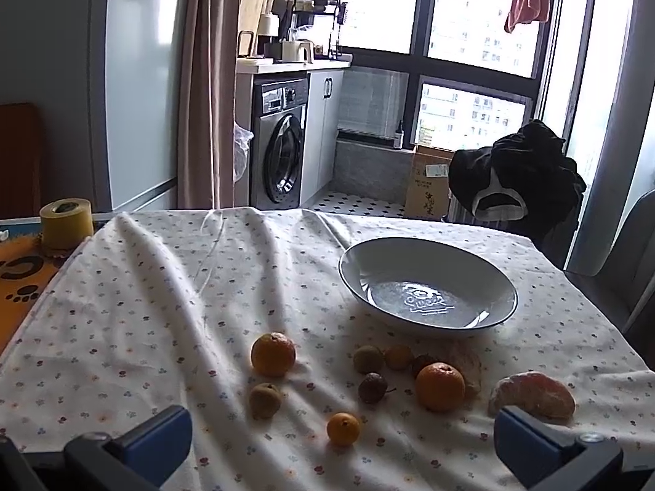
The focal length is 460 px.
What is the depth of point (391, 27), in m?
2.51
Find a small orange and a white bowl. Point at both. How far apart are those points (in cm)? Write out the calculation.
Small orange: at (441, 388), depth ≈ 35.3 cm
White bowl: at (431, 288), depth ≈ 53.1 cm
Difference across the image ≈ 8.8 cm
Depth difference = 53.1 - 35.3 = 17.8 cm
Straight-line distance = √(difference across the image² + depth difference²) = √(8.8² + 17.8²) = 19.9 cm
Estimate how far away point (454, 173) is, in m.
1.36
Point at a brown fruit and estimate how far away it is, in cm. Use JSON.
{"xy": [369, 360], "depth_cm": 39.0}
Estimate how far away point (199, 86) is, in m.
1.17
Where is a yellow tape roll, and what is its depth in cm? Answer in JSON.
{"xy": [65, 221], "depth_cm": 52.0}
